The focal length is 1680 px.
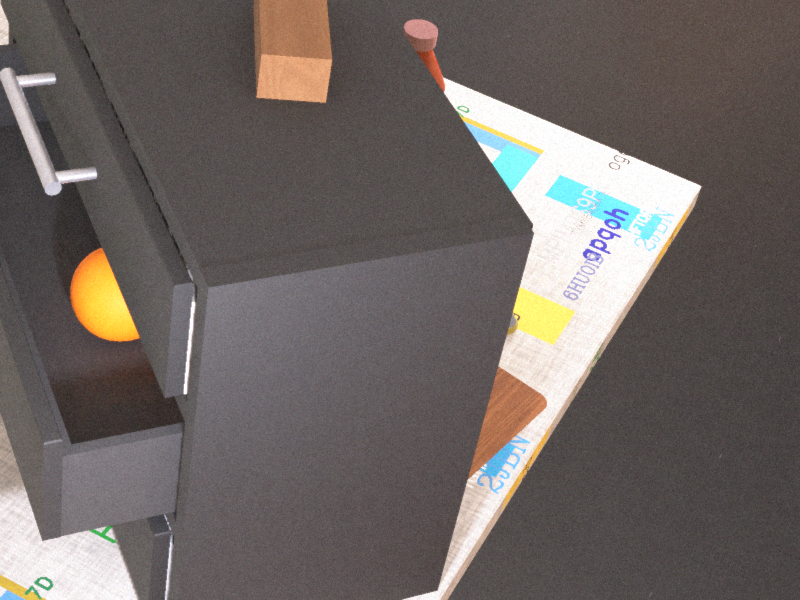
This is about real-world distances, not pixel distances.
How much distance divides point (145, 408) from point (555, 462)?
1.33 metres

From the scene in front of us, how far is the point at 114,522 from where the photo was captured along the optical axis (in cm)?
108.3

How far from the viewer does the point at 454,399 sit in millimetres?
1092

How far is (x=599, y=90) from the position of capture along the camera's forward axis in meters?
3.13

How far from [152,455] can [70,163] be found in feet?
0.75

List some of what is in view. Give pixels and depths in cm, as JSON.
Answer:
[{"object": "block", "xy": [292, 49], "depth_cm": 105.4}]

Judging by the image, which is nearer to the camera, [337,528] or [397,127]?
[397,127]

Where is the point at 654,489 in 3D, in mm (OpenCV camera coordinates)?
(366, 272, 2413)

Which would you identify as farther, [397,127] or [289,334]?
[397,127]

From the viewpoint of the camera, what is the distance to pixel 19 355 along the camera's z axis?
3.450 feet

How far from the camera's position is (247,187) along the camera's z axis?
100.1 cm

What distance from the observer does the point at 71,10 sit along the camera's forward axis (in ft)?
3.70

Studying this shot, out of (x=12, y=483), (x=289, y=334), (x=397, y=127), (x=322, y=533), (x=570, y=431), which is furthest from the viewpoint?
(x=570, y=431)

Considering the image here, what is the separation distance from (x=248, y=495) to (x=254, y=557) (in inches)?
2.69

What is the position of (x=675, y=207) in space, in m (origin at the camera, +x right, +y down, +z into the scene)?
(0.268, -0.090, 1.630)

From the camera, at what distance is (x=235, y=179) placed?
1005 millimetres

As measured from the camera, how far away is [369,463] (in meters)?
1.10

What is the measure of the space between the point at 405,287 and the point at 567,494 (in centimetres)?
143.2
